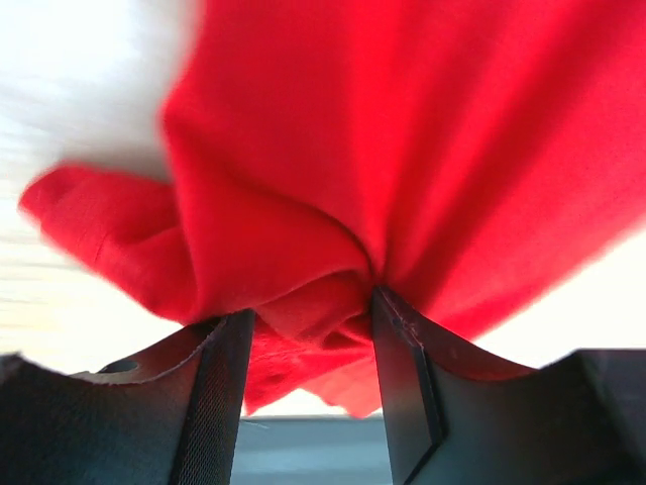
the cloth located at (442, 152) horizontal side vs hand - right
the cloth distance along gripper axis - 13 mm
